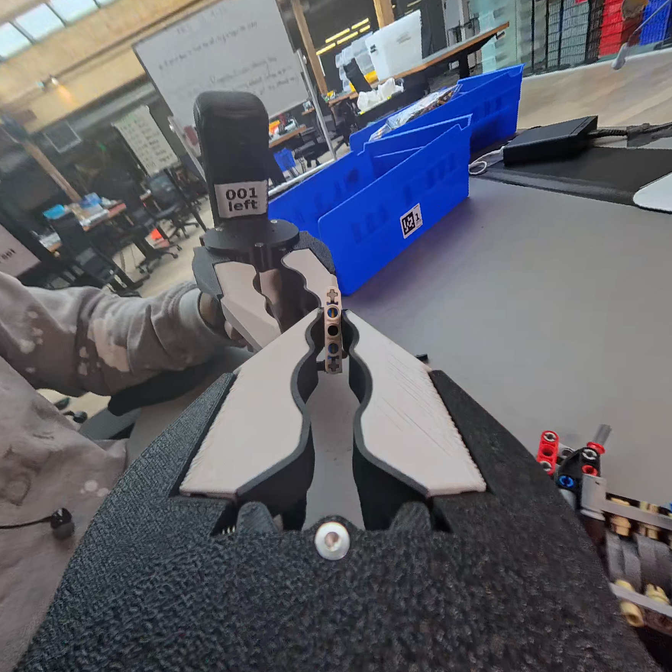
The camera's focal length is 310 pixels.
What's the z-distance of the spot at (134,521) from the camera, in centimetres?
5.7 cm

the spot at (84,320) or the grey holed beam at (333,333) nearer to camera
the grey holed beam at (333,333)

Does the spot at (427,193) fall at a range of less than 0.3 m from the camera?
no

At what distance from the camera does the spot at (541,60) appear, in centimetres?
423.2 cm

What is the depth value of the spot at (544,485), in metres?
0.064 m

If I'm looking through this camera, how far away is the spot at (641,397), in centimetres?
17.4 cm

